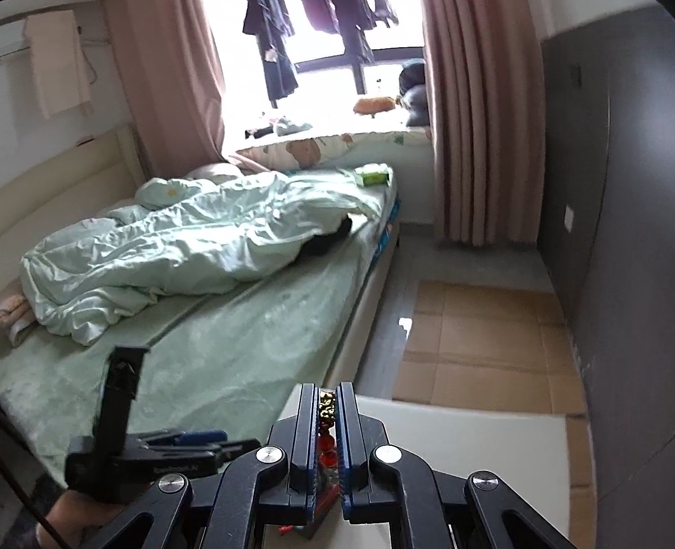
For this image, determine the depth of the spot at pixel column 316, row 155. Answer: Looks like 1.75 meters.
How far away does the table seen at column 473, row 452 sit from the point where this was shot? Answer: Roughly 0.34 meters from the viewpoint.
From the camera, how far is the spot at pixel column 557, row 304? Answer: It's roughly 1.17 meters from the lens.
